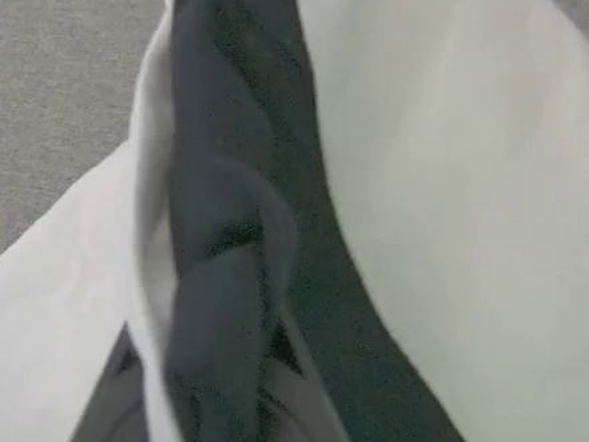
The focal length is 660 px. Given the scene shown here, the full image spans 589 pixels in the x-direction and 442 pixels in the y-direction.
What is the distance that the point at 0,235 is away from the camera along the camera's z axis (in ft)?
0.770

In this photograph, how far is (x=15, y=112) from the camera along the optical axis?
25.4 cm

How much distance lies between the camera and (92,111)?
248 mm

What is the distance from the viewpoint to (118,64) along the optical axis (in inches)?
10.12

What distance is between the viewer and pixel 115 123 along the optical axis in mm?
244

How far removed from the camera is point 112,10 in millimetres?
271

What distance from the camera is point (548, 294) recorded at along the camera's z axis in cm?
18.9
